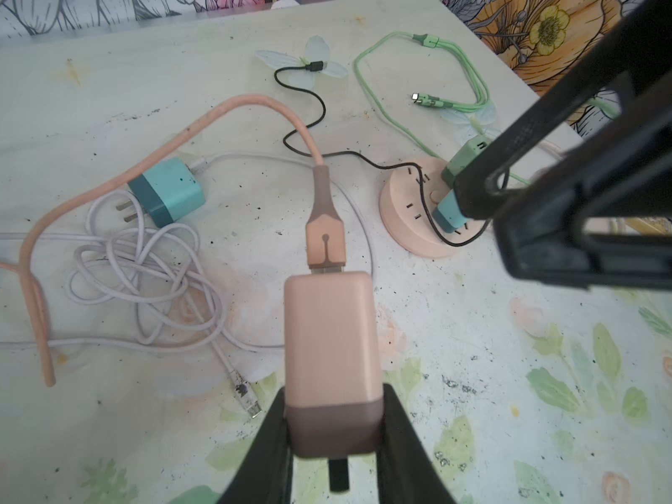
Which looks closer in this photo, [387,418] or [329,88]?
[387,418]

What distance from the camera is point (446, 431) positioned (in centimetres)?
22.9

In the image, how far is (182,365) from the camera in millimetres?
208

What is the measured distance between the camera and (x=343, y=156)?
0.32 m

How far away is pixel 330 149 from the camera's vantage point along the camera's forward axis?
1.038 ft

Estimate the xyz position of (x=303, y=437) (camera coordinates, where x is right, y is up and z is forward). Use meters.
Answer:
(-0.009, -0.045, 0.075)

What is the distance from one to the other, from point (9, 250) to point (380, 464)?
0.29 m

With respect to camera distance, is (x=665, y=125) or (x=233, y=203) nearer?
(x=665, y=125)

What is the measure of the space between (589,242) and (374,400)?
59 mm

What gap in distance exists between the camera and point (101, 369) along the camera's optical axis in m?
0.20

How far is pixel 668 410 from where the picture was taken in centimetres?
27.8

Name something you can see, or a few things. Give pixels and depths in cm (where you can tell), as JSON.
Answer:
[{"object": "round pink socket", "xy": [414, 219], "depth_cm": 26.6}, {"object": "teal plug", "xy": [451, 213]}, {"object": "pink cable", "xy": [326, 227]}, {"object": "green cable", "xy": [435, 102]}, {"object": "pink charger", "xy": [331, 332], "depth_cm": 7.8}, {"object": "tangled white cable", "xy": [139, 270]}]

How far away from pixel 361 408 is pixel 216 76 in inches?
14.47

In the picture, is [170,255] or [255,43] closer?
[170,255]

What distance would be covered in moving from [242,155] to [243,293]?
5.40 inches

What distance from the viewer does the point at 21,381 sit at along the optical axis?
0.19 metres

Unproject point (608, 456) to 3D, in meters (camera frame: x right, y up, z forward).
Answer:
(0.234, -0.164, 0.248)

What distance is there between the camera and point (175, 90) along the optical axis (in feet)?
1.00
